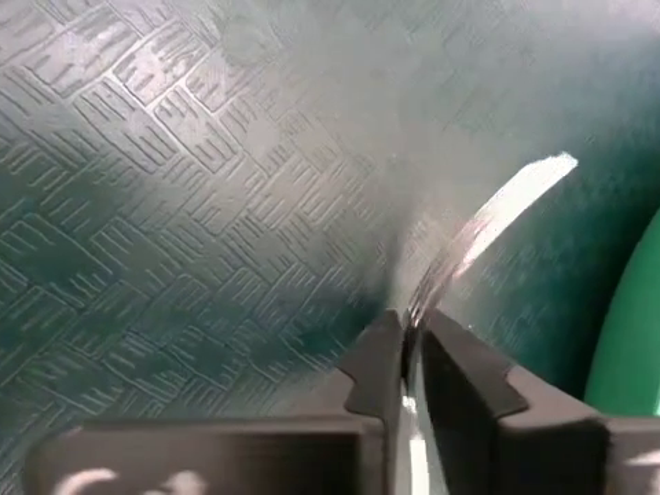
Let me know the depth of the surface at (373, 117). Roughly is fine.
Roughly 11 centimetres
Is the surface at (128, 271) farther from the camera than the surface at (589, 147)?
No
Tell me how far into the scene the surface at (164, 437) sits, measured from the camera. Roughly is fine.
Roughly 4 centimetres
I want the one farther from the camera, the surface at (580, 242) or the surface at (246, 369).
The surface at (580, 242)
Tell me the distance between the surface at (373, 117) and the surface at (128, 271). Roughly is fine.
Roughly 6 centimetres
Depth to the surface at (488, 355), please. Roughly is fine.
Roughly 8 centimetres
